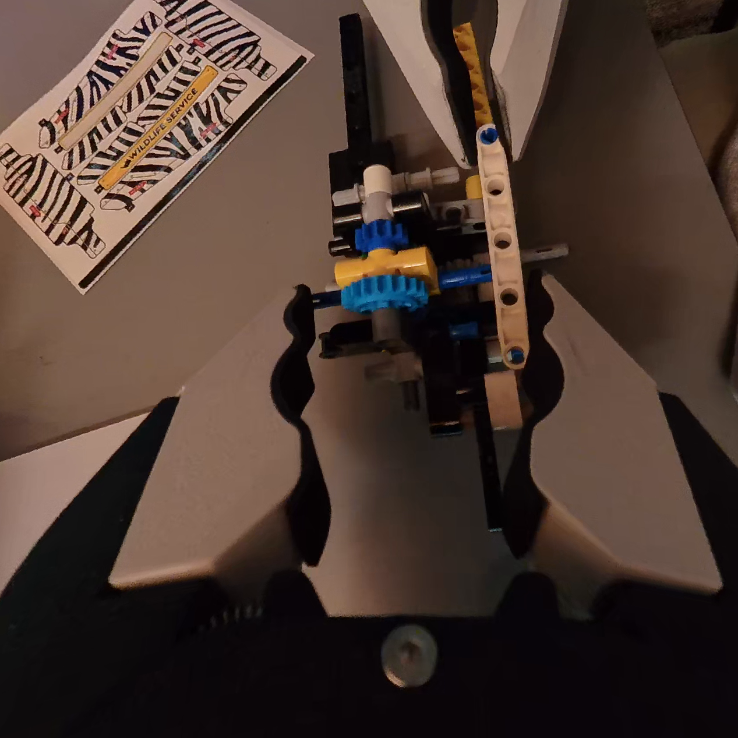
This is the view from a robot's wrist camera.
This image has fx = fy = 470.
Does the gap between the lens and the surface at <696, 709> exceed 3 inches?
no
Let me know the depth of the surface at <551, 271>.
6.3 inches
Compare the depth of the white beam at <500, 243> and the zebra-striped sticker sheet at <137, 128>. Which is farther?
the zebra-striped sticker sheet
Depth-wise, the surface at <109, 314> or the surface at <586, 43>: which comes first?
the surface at <586, 43>
